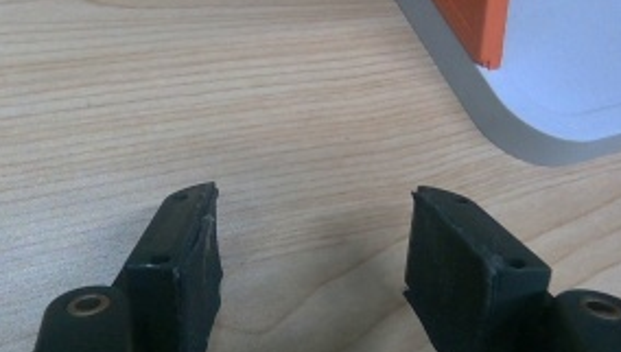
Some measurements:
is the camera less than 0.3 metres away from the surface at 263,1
Yes

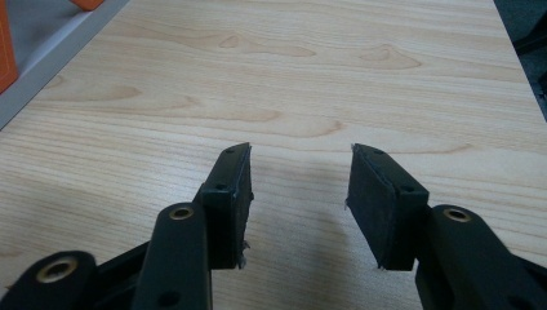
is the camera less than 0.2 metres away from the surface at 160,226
Yes

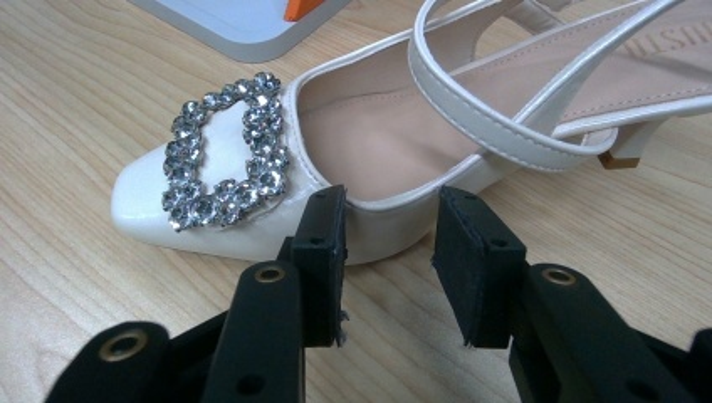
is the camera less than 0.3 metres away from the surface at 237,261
Yes

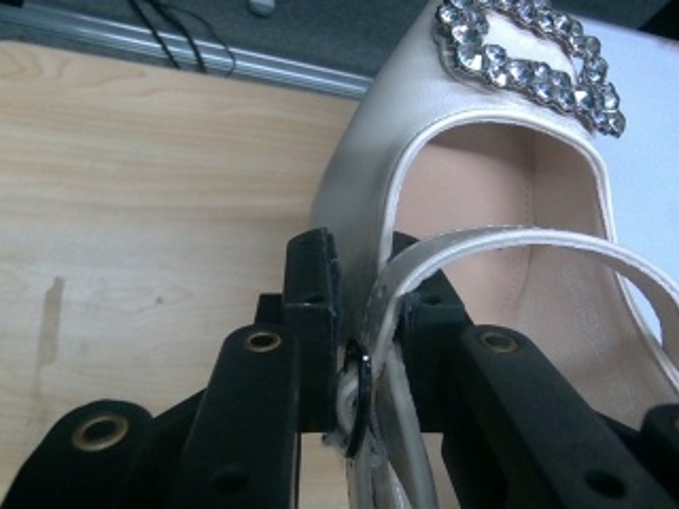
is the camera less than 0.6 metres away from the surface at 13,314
Yes

